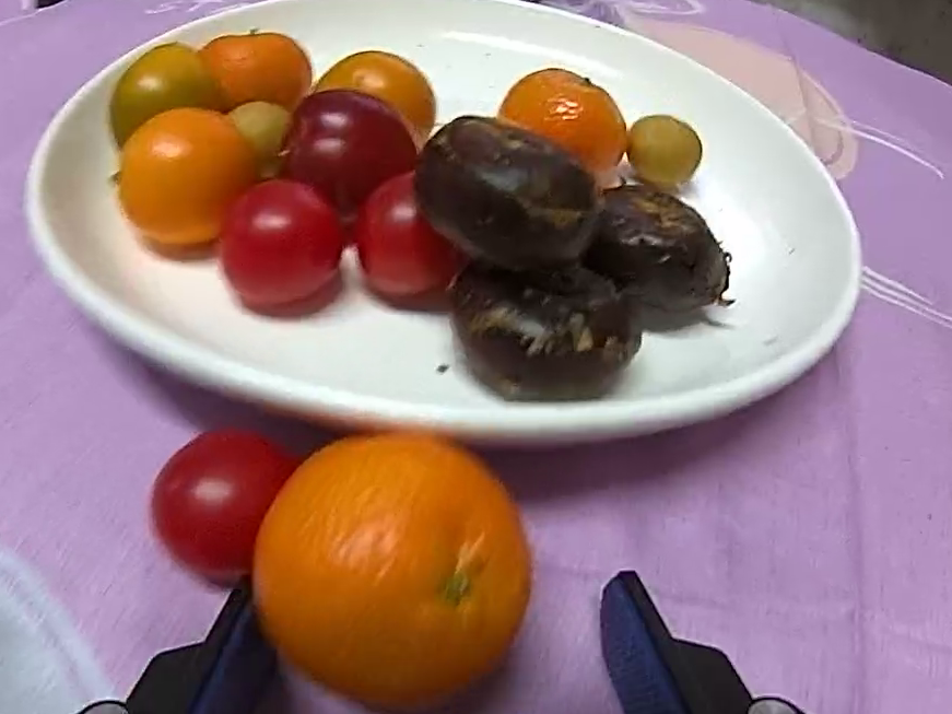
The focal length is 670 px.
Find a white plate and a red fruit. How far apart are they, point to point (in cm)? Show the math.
White plate: at (363, 361), depth ≈ 15.4 cm
Red fruit: at (406, 257), depth ≈ 15.2 cm
Gap across the image ≈ 2.6 cm
Depth gap = 15.4 - 15.2 = 0.2 cm
Total distance = √(gap across the image² + depth gap²) = √(2.6² + 0.2²) = 2.6 cm
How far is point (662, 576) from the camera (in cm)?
13.4
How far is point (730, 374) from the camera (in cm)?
13.5
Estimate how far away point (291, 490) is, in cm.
10.2
